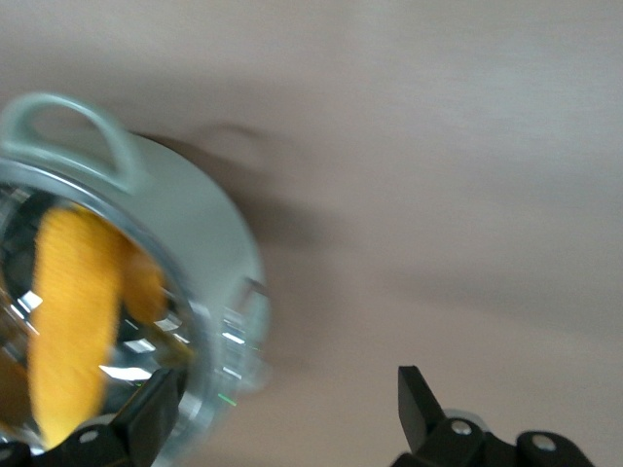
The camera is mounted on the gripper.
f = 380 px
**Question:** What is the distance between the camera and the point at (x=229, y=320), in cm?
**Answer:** 23.9 cm.

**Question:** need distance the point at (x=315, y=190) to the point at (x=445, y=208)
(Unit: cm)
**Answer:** 11.0 cm.

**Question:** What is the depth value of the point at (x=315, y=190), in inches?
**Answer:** 12.6 in.

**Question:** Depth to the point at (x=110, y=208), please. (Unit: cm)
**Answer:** 19.1 cm.

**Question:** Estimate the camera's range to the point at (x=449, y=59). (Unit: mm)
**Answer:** 277 mm.

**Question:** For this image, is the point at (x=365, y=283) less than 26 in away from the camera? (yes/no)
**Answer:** Yes.

